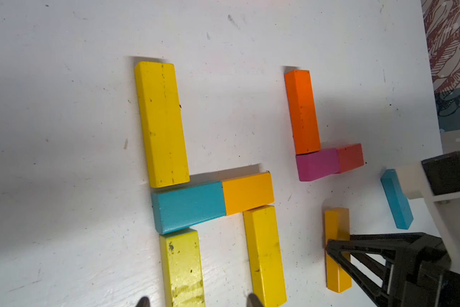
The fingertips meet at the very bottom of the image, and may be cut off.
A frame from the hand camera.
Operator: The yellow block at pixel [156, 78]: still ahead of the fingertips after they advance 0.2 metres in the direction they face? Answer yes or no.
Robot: No.
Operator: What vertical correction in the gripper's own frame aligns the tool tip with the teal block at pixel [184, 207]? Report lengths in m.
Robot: 0.022 metres down.
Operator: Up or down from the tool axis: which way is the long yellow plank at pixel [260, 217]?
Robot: Down.
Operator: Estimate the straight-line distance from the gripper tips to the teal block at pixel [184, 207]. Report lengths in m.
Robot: Approx. 0.097 metres.
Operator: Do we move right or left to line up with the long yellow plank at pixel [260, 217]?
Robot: Right.
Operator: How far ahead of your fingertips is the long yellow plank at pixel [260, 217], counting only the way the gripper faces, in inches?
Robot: Approx. 4.8 inches.
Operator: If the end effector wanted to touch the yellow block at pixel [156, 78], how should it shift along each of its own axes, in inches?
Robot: 1.2 inches left, 2.5 inches up, 5.2 inches forward.
